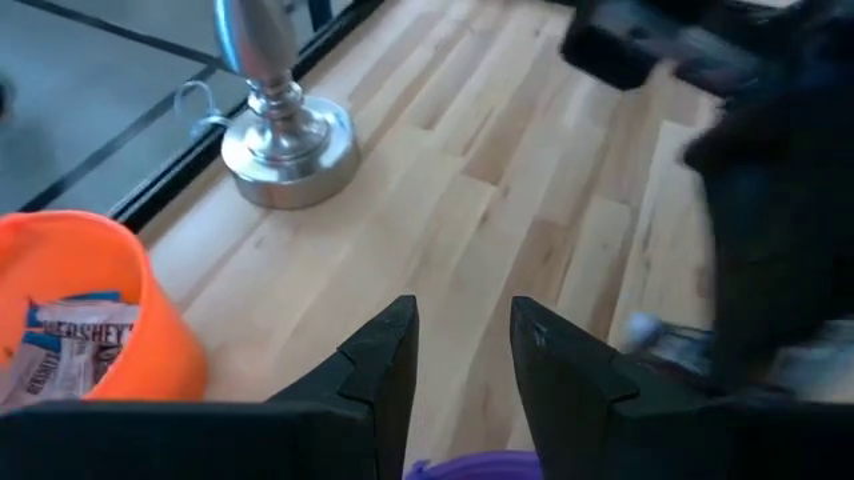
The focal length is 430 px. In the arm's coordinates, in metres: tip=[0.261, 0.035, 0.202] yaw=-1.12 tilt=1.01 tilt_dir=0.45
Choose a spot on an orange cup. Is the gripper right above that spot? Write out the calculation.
Orange cup: pixel (72, 254)
Spot straight below the gripper: (448, 476)
Error right in the picture ≈ -0.241 m
Error up in the picture ≈ 0.112 m
Picture right, in the arm's axes = (cos(yaw), sin(yaw)) = (cos(-1.12), sin(-1.12)) = (0.436, -0.900)
Picture up, in the arm's axes = (-sin(yaw), cos(yaw)) = (0.900, 0.436)
Move = error right × picture right + error up × picture up = -0.241 × (0.436, -0.900) + 0.112 × (0.900, 0.436) = (-0.004, 0.266) m
Goal = tip + move = (0.261, 0.035) + (-0.004, 0.266) = (0.257, 0.301) m
Length of the move = √((-0.004)² + 0.266²) = 0.266 m
Lined up (within 0.02 m)? 0.266 ≥ 0.02, so no
